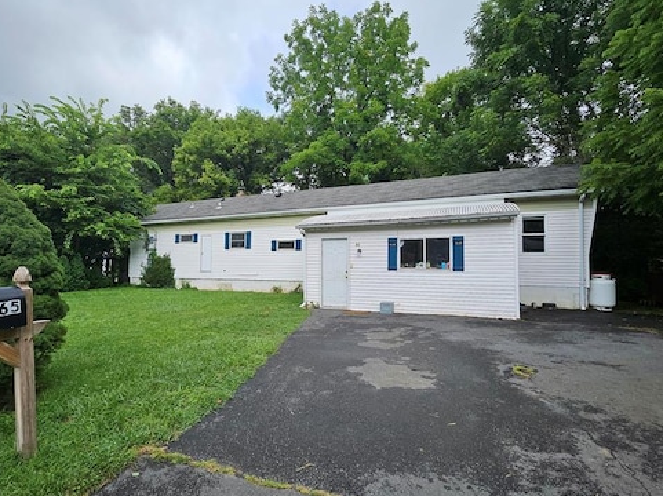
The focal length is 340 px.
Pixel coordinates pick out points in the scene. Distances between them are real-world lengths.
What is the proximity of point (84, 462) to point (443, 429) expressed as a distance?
9.60ft

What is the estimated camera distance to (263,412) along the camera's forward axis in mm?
3352

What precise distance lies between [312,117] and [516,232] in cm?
1809

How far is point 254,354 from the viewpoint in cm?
514

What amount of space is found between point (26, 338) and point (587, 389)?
5661 millimetres

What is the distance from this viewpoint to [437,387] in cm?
409

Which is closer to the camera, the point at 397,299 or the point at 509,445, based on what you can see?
the point at 509,445

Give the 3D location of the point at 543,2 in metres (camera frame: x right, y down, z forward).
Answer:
(9.54, -11.18, 16.37)

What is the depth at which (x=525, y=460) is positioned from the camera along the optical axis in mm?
2638

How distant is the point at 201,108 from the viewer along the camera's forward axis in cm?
3171

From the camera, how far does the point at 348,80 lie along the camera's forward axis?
23000mm

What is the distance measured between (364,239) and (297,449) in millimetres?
7401

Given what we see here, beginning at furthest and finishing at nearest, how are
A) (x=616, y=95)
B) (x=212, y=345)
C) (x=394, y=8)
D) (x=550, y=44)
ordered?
(x=394, y=8) > (x=550, y=44) > (x=616, y=95) > (x=212, y=345)

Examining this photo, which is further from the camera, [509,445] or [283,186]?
[283,186]

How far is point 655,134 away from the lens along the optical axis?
23.8 ft

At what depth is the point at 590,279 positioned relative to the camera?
10.2 meters

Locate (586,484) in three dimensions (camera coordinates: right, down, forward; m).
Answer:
(1.72, 1.61, 2.39)

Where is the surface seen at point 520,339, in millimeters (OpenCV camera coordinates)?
(3450, 1702, 6472)

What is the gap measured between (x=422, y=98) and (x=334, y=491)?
23258 mm

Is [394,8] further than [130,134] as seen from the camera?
No

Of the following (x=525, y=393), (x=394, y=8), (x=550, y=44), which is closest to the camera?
(x=525, y=393)

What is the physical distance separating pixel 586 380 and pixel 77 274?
56.4ft

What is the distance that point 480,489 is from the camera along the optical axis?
89.8 inches
